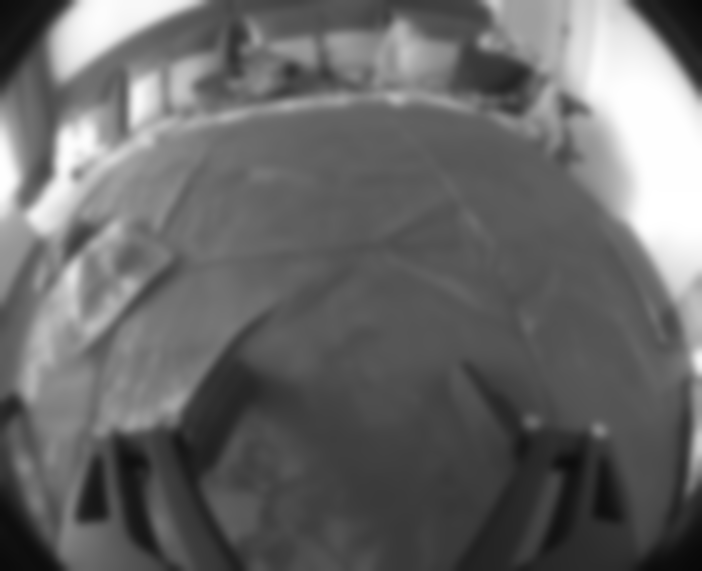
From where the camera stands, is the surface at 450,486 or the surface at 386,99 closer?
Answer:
the surface at 450,486
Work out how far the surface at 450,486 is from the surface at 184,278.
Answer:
179 millimetres
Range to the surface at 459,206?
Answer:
184 millimetres
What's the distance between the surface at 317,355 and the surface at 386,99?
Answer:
804 millimetres
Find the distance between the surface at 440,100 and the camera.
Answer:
685 millimetres
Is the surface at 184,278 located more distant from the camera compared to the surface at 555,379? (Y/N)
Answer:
Y
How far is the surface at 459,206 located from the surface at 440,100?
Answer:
780 millimetres
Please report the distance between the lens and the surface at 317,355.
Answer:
118 millimetres
